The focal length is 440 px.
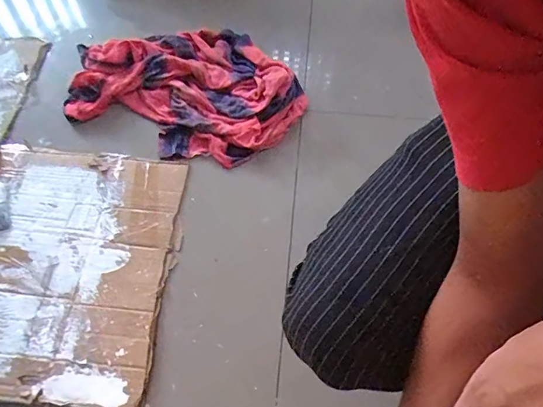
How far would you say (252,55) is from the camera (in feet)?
2.671

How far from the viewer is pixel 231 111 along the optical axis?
768 millimetres

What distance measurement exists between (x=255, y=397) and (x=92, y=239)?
332mm

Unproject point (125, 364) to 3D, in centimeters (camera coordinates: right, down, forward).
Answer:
(-19.1, 21.0, 56.0)

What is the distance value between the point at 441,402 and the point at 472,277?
0.332ft

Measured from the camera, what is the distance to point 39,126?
0.759 meters

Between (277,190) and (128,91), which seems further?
(128,91)

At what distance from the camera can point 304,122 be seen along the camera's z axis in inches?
30.60

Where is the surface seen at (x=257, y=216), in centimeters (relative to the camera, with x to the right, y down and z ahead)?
(-2.3, 2.1, 69.7)

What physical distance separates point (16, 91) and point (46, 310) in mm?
442

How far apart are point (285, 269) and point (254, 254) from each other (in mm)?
53

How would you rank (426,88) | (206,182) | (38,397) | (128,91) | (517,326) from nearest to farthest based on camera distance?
(517,326) < (38,397) < (206,182) < (128,91) < (426,88)

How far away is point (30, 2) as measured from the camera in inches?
53.18

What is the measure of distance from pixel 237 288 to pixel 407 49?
0.842 metres

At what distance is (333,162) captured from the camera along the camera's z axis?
748 mm

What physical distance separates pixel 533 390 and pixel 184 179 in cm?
56.1

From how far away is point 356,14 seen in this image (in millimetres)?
1120

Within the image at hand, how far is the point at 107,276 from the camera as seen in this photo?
624mm

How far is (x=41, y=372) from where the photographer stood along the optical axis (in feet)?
1.810

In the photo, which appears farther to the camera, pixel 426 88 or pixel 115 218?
pixel 426 88

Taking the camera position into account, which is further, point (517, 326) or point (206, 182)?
point (206, 182)

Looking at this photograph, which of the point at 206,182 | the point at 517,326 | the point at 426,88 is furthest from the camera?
the point at 426,88

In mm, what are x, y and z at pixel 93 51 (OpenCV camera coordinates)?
(-343, -293, 821)
